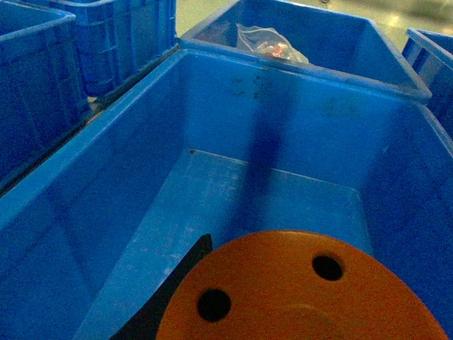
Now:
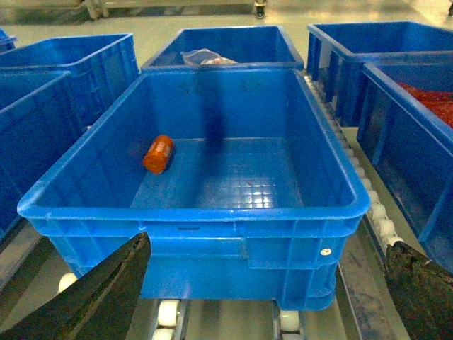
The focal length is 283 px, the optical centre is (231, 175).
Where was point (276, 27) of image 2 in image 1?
[367, 21]
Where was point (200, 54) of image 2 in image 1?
[262, 33]
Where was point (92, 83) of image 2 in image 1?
[108, 40]
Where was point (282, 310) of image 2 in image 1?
out of view
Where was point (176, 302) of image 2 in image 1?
out of view
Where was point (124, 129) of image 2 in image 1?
[129, 146]
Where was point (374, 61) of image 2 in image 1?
out of view
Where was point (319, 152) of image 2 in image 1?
out of view
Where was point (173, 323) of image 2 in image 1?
out of view
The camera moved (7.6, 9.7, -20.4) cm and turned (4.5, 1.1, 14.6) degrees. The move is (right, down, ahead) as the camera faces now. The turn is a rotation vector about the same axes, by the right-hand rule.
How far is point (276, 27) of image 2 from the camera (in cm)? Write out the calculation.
In image 1: (367, 21)
Lens distortion: small
With the camera's turn undone = (367, 21) rotated by (-4.5, -1.1, -14.6) degrees = (317, 23)
Shift in x = 317 - 276 = 41 px
Pixels from centre = 317 - 231 = 86 px
Depth = (focal length * move right - pixels from centre * move ahead) / shift = (283 * 7.6 - 86 * (-20.4)) / 41 = (2150.8 - (-1754.4)) / 41 = 3905.2 / 41 = 95.2 cm
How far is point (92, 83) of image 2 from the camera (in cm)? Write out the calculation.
In image 1: (108, 40)
Lens distortion: small
With the camera's turn undone = (108, 40) rotated by (-4.5, -1.1, -14.6) degrees = (78, 100)
Shift in y = 100 - 83 = 17 px
Pixels from centre = 100 - 175 = -75 px
Depth = (focal length * move down - pixels from centre * move ahead) / shift = (283 * 9.7 - (-75) * (-20.4)) / 17 = (2745.1 - 1530) / 17 = 1215.1 / 17 = 71.5 cm
